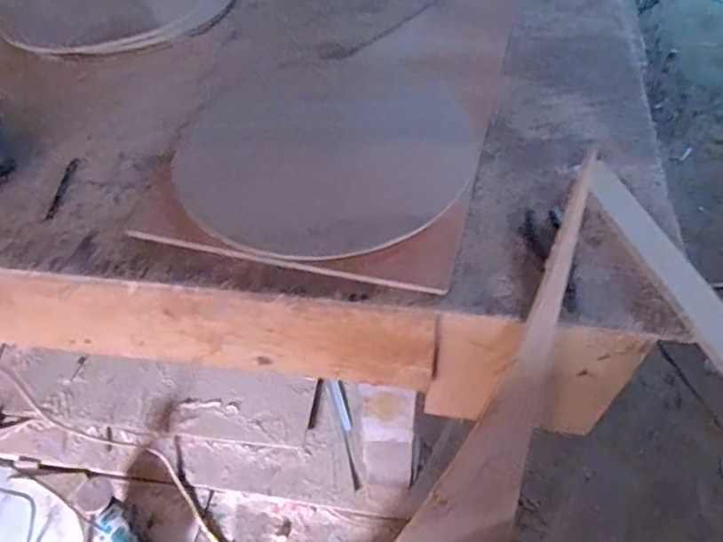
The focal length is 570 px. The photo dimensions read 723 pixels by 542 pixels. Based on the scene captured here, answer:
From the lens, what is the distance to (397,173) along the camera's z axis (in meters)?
0.891

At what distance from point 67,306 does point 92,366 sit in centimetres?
83.7

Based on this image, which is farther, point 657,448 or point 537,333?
point 657,448

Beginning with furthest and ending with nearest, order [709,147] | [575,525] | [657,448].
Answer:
1. [709,147]
2. [657,448]
3. [575,525]

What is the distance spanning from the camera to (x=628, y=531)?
1341 millimetres

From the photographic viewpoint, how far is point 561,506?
1.376 meters

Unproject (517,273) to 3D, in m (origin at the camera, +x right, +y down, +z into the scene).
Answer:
(0.216, 0.003, 0.784)

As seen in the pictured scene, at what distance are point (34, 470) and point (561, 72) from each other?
1.608 metres

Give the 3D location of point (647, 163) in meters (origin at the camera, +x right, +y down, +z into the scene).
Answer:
(0.445, -0.167, 0.880)

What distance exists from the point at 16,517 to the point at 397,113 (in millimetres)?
1357

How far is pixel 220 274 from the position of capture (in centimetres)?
83.0

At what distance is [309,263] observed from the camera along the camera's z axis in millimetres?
805

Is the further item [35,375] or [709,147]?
[709,147]

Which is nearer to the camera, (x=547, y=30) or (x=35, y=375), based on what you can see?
(x=547, y=30)

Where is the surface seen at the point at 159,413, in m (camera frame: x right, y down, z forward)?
(-0.561, 0.396, 1.570)

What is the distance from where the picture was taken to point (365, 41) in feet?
3.787

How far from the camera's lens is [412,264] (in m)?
0.786

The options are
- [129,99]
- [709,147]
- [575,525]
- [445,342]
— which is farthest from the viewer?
[709,147]

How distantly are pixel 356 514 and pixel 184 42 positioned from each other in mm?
1152

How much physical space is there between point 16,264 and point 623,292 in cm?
89.4

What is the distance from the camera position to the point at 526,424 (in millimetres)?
921

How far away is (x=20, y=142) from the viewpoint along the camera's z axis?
3.278 ft

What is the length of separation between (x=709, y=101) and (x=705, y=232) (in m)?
0.629
